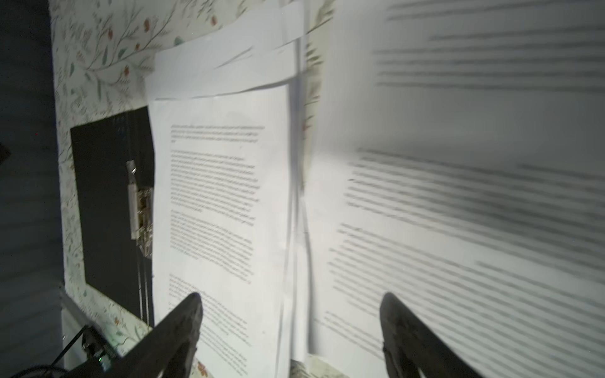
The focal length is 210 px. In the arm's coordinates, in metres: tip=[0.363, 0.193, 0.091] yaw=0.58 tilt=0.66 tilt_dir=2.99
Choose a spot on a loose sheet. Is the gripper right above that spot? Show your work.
Loose sheet: pixel (458, 196)
Spot straight below the gripper: (343, 248)
Gap right in the picture ≈ 0.072 m
Gap up in the picture ≈ 0.042 m
Picture right, in the arm's axes = (cos(yaw), sin(yaw)) = (cos(0.58), sin(0.58)) = (0.836, 0.548)
Picture up, in the arm's axes = (-sin(yaw), cos(yaw)) = (-0.548, 0.836)
Move = gap right * picture right + gap up * picture up = 0.072 * (0.836, 0.548) + 0.042 * (-0.548, 0.836) = (0.037, 0.075) m
Target = tip + move = (0.363, 0.193) + (0.037, 0.075) = (0.400, 0.268) m
Distance to move = sqrt(0.037^2 + 0.075^2) = 0.084 m
Lined up (within 0.02 m)? 0.084 >= 0.02, so no
